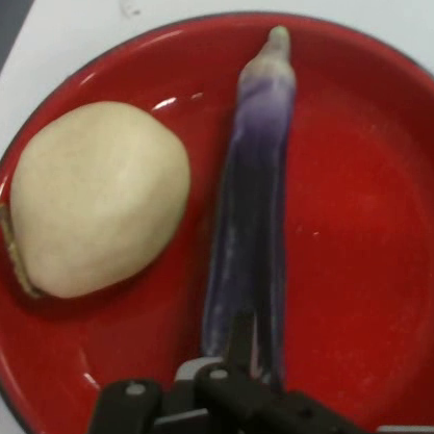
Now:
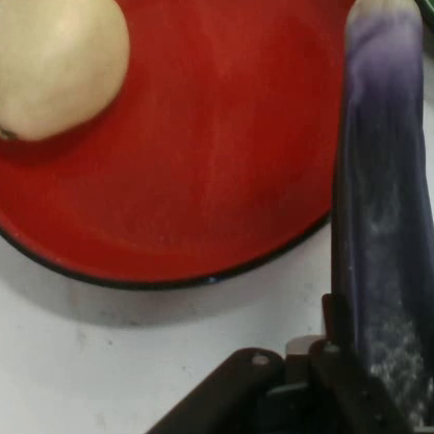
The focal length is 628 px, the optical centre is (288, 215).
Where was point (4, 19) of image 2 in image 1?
[52, 162]
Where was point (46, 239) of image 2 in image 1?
[73, 433]
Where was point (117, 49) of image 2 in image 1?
[177, 198]
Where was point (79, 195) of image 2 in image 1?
[113, 361]
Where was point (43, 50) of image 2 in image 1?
[96, 208]
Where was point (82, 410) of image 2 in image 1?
out of view
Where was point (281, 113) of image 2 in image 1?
[357, 283]
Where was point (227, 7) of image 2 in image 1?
[299, 146]
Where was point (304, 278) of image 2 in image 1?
out of view
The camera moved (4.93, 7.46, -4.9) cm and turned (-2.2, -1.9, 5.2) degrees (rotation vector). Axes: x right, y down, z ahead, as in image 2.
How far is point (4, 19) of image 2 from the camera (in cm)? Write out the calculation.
Same point in image 1: (52, 162)
Lens distortion: too large to triangulate
Estimated depth ≈ 31.9 cm
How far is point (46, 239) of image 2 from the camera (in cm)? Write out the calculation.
Same point in image 1: (73, 433)
Lens distortion: small
Corrected for the turn = (73, 433) rotated by (2.2, 1.9, -5.2) degrees = (118, 421)
Shift in y = 421 − 239 = 182 px
Pixels from centre = 421 − 215 = 206 px
Depth = (focal length × move down − pixels from centre × move ahead) / shift = (628 × 7.46 − 206 × (-4.9)) / 182 = (4684.88 − (-1009.4)) / 182 = 5694.28 / 182 = 31.3 cm
